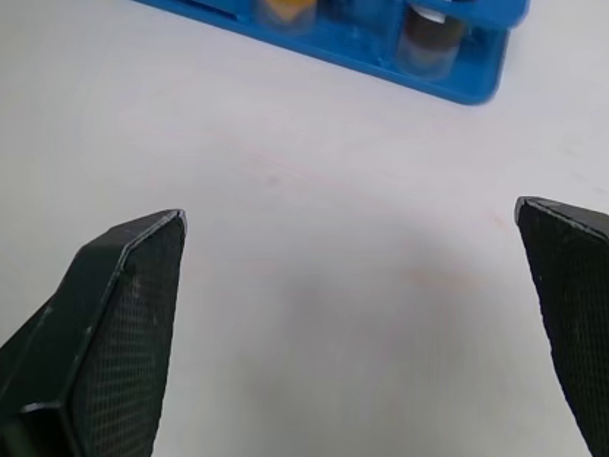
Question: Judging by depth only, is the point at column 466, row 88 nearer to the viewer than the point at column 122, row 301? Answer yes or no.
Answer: No.

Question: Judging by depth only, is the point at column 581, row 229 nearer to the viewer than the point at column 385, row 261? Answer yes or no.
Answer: Yes.

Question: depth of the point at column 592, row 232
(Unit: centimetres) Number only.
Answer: 7.8

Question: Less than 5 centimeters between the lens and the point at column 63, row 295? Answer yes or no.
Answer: No.

